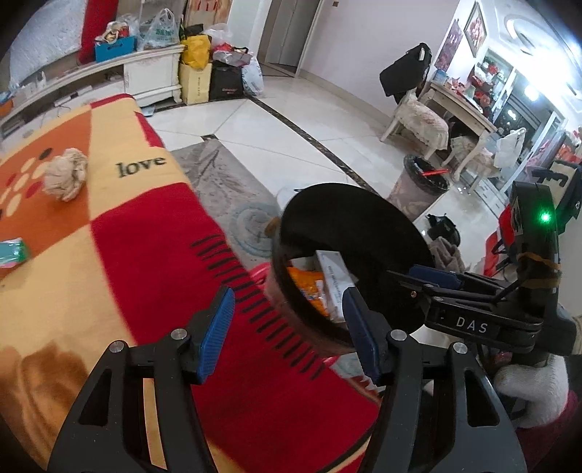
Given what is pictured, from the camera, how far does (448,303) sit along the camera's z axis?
0.10 metres

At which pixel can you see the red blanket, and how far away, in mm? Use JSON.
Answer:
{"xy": [146, 277], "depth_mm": 132}

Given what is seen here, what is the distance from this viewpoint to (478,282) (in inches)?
5.92

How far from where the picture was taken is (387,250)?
312 mm

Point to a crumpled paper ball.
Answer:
(66,178)

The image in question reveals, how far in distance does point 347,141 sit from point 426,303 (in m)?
1.61

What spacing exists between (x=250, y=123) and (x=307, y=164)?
52.2 centimetres

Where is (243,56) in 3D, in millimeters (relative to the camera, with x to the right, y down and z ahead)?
(-348, -1415, 1296)

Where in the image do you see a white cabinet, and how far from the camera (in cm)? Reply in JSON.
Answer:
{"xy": [146, 76], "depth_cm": 99.3}

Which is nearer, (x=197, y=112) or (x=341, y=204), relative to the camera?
(x=341, y=204)

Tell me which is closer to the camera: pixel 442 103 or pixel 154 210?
pixel 154 210

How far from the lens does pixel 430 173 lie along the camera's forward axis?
0.95 metres

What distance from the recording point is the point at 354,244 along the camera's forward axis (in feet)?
1.15

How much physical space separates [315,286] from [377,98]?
8.425 feet

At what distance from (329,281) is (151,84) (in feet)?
5.55

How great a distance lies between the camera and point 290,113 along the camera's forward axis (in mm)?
1576

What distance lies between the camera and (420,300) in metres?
0.14

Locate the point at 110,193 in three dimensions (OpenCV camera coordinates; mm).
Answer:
(-168, -42, 161)

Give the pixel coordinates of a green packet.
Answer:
[13,251]

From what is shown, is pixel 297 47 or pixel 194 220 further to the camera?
pixel 297 47

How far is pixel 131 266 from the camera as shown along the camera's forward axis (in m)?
0.13
